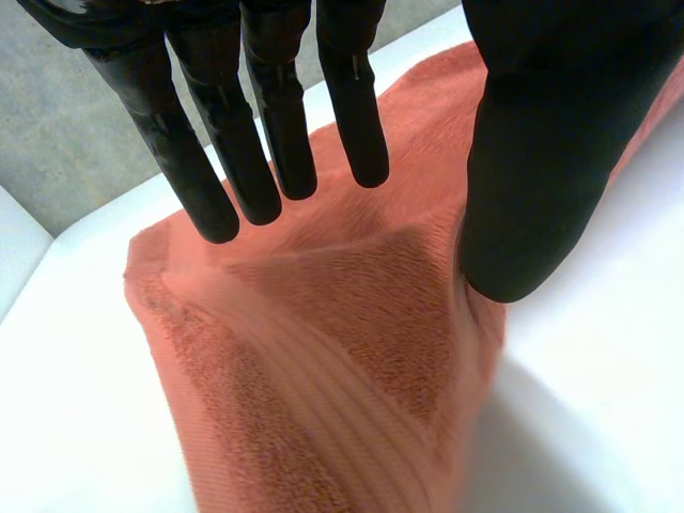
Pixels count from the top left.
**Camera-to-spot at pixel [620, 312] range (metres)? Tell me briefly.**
About 0.158 meters from the camera.

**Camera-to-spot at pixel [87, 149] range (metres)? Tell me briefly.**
About 0.602 meters from the camera.

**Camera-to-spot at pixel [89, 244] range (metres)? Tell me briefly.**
About 0.502 meters from the camera.

